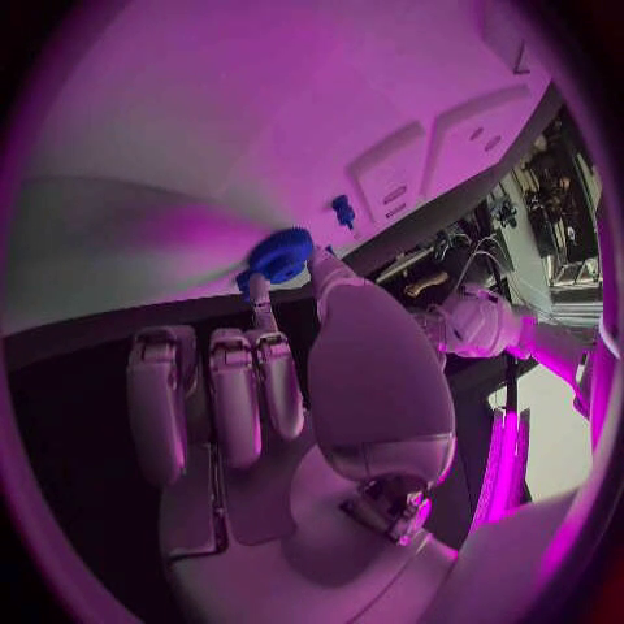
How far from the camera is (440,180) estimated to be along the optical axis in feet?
0.434

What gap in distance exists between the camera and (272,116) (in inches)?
1.84

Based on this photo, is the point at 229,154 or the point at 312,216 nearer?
the point at 229,154

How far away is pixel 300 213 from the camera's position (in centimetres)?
12.1

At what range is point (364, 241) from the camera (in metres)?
0.248

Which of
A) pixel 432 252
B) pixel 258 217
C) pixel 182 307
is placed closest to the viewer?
pixel 258 217

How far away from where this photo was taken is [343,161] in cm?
8.8

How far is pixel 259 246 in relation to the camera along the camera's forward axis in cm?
13.2

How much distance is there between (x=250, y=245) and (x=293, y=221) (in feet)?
0.116

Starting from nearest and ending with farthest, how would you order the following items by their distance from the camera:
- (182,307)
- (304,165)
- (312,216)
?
(304,165) < (312,216) < (182,307)

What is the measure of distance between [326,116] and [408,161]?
7.8cm

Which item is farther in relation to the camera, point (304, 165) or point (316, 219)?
point (316, 219)

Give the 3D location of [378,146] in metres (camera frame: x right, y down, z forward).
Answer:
(0.043, -0.080, 0.083)

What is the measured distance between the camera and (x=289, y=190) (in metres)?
0.092

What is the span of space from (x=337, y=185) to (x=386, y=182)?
0.040 m

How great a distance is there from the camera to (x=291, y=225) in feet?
0.423

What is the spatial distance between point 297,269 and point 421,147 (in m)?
0.132

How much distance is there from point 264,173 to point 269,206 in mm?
26

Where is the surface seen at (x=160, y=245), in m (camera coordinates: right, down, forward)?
(-0.080, -0.029, 0.073)

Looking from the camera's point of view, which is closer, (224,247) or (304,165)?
(304,165)

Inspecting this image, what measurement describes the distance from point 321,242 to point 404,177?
0.328 feet

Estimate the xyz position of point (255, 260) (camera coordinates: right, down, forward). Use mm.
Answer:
(-42, -33, 136)

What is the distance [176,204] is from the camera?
0.060 metres
